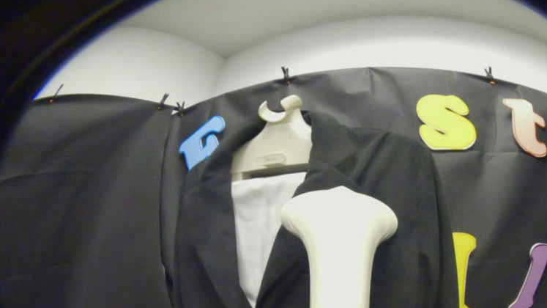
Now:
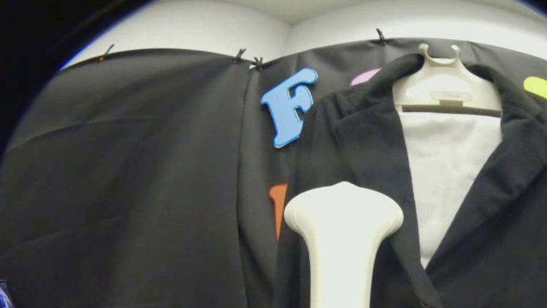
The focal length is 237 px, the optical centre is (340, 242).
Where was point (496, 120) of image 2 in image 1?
[302, 176]
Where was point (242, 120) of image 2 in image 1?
[162, 170]
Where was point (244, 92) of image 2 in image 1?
[165, 140]
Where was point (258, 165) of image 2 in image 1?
[176, 213]
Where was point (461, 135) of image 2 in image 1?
[273, 197]
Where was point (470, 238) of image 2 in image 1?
[276, 287]
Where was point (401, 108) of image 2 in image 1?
[240, 176]
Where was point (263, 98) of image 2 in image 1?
[181, 147]
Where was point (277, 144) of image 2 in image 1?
hidden
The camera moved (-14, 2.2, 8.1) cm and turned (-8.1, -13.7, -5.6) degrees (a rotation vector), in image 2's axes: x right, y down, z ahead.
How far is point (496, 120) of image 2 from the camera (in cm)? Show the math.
Match in image 1: (302, 176)
Lens distortion: too large to triangulate
Depth: about 18.0 cm
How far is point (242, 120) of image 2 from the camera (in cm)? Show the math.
Match in image 1: (162, 170)
Lens distortion: too large to triangulate
Depth: about 80.2 cm
